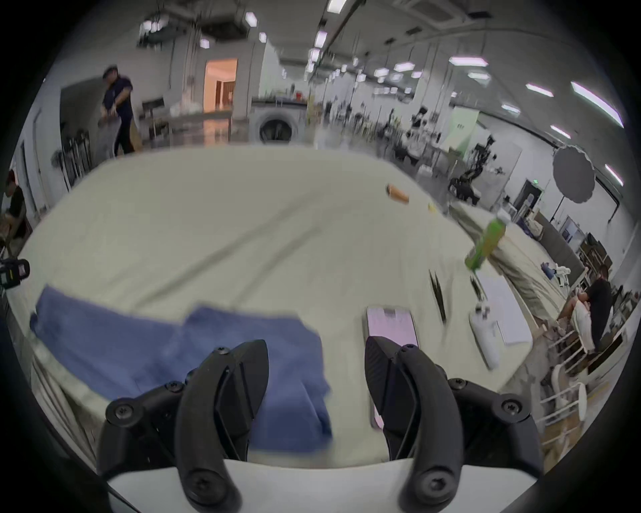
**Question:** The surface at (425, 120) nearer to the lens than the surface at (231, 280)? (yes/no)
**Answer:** no

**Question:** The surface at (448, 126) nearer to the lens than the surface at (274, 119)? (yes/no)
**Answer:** no

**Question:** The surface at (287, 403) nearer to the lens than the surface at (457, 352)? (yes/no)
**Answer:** yes

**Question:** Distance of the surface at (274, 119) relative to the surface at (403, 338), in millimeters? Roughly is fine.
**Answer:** 2133 millimeters

